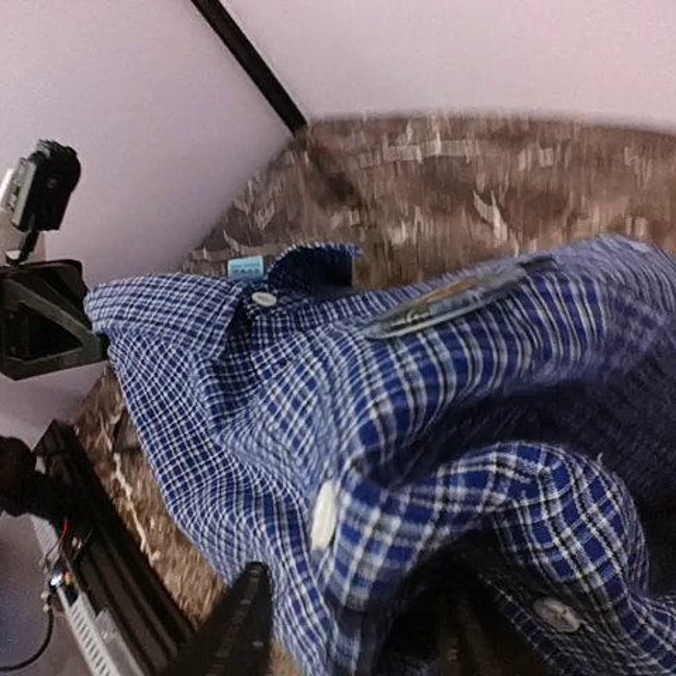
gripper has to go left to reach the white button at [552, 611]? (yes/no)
no
